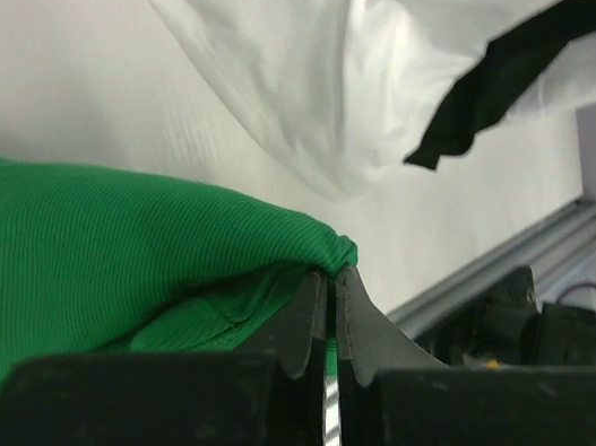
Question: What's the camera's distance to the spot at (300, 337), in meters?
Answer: It's about 0.09m away.

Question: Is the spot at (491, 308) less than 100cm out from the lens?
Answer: yes

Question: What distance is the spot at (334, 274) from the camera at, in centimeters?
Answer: The depth is 14cm.

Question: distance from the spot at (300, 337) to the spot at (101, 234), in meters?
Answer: Roughly 0.09m.

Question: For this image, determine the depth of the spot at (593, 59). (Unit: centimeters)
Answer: It's about 31cm away.

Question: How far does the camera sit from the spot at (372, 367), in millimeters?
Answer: That's 70mm.

